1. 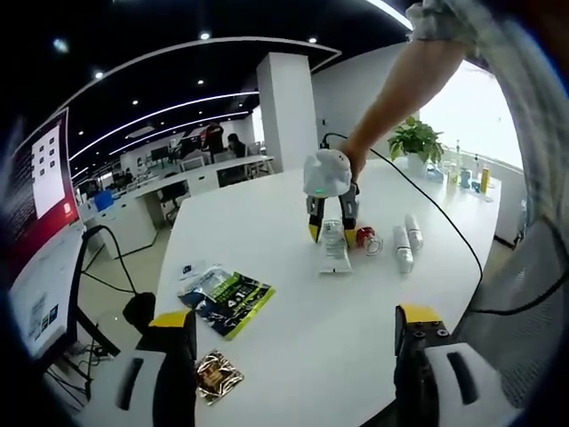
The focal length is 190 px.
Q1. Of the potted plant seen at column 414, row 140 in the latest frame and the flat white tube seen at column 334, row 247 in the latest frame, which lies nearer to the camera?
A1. the flat white tube

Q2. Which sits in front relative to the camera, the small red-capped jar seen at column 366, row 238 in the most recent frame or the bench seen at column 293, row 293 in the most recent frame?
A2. the bench

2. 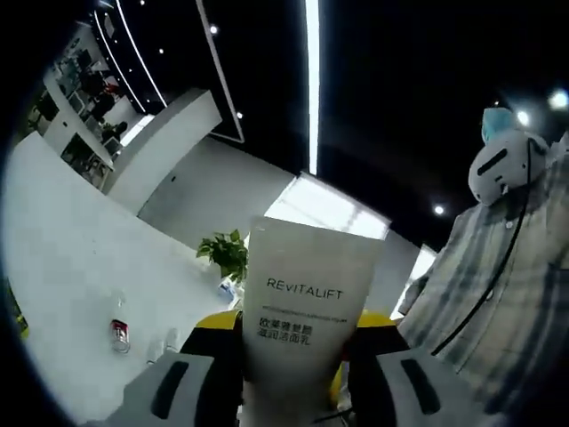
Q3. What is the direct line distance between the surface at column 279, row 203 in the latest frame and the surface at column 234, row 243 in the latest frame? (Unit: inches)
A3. ~71.9 in

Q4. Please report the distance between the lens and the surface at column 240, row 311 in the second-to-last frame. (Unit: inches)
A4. ~10.0 in

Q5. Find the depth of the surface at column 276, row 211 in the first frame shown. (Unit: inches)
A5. ~23.7 in

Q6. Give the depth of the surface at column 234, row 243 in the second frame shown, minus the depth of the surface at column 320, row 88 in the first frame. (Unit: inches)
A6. -74.7 in

